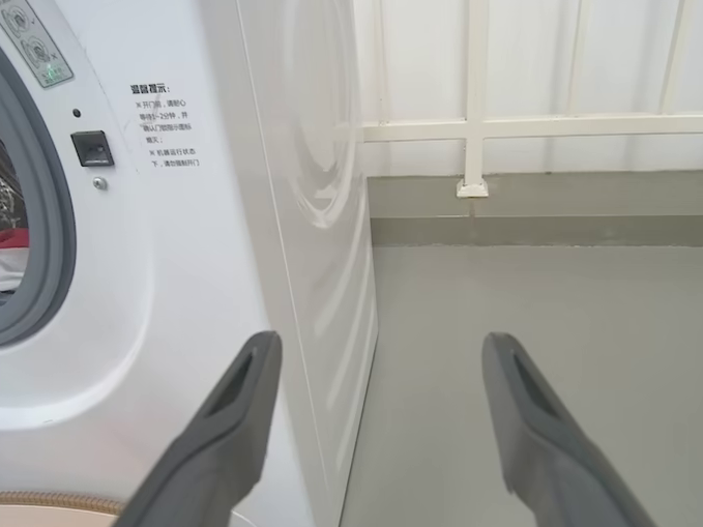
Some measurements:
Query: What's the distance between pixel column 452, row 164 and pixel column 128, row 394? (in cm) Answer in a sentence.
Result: A string stretched from pixel column 452, row 164 to pixel column 128, row 394 would measure 109.4 centimeters.
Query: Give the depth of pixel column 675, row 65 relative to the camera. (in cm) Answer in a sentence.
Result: From the look of it, pixel column 675, row 65 is 108.5 centimeters from the camera.
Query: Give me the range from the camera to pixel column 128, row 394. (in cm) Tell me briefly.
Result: Pixel column 128, row 394 is at a depth of 41.4 centimeters.
